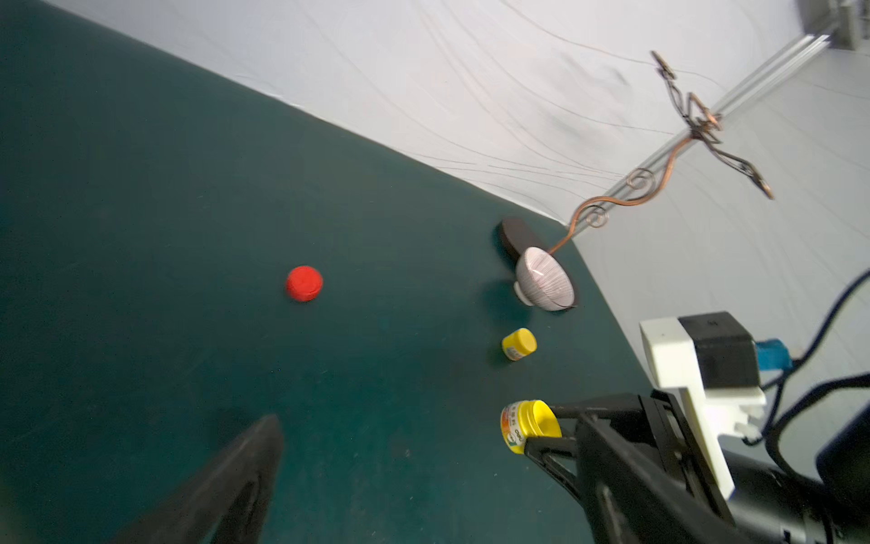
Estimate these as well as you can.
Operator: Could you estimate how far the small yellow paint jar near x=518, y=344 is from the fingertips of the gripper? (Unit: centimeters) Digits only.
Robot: 34.8
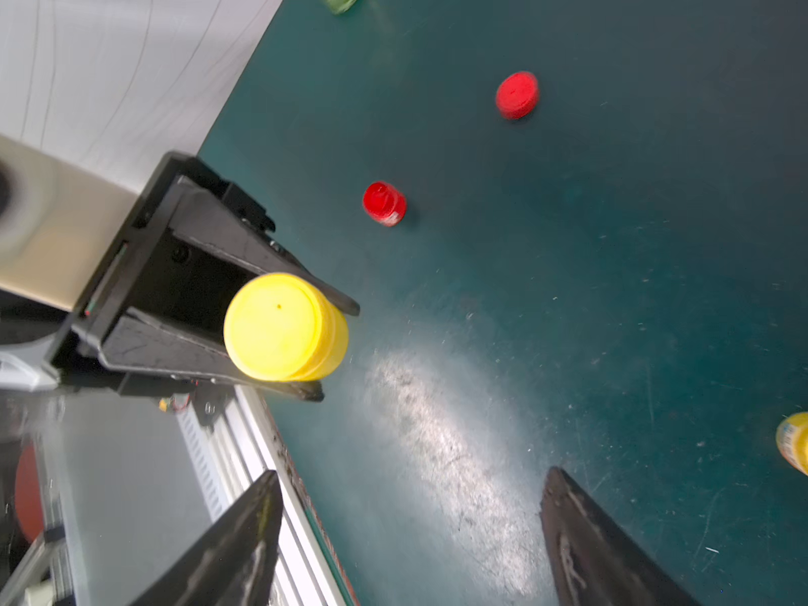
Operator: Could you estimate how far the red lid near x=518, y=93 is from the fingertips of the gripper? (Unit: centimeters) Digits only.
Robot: 31.7
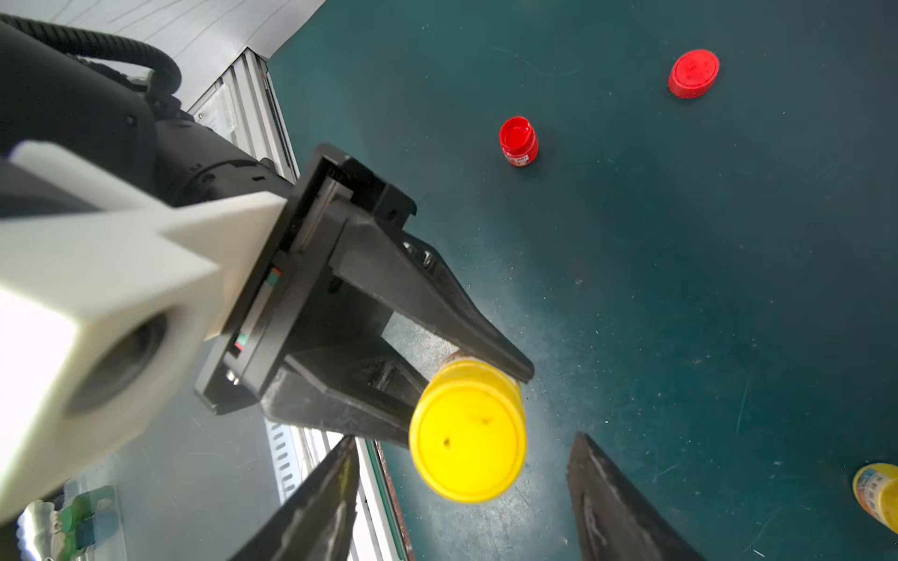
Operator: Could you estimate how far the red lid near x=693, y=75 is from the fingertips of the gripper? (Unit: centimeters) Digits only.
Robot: 33.3
